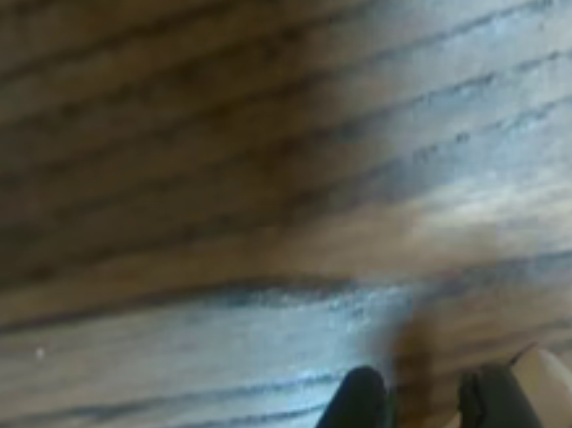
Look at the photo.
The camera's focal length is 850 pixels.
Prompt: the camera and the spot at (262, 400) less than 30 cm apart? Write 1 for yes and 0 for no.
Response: 1

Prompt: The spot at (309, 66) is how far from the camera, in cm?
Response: 10.4 cm

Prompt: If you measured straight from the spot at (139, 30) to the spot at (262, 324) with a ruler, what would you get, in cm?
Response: 4.1 cm

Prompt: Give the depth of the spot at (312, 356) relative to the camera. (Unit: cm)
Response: 11.7 cm

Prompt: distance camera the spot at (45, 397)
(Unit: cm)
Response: 11.8 cm

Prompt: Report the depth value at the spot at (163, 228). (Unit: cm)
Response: 11.1 cm

